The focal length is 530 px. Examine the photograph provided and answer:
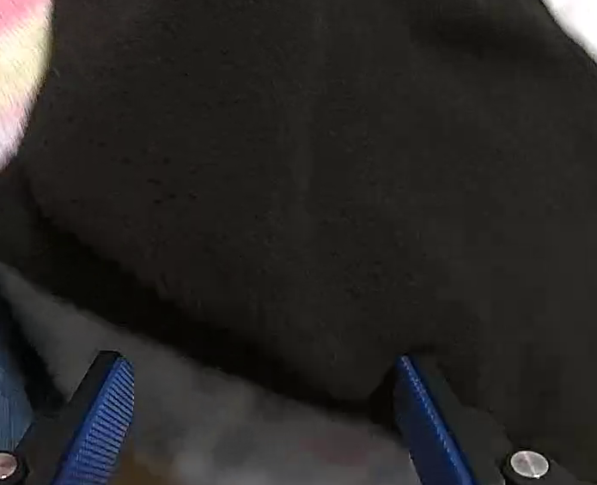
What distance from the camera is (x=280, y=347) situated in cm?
10.5

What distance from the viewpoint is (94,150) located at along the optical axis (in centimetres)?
9.7

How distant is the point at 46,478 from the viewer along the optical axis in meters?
0.068

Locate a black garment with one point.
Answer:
(313, 100)

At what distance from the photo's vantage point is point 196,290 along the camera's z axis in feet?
0.328

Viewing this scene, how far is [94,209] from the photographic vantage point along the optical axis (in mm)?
96

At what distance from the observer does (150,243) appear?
98 millimetres

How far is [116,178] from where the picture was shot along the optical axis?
9.7 centimetres

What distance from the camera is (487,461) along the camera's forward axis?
3.01 inches
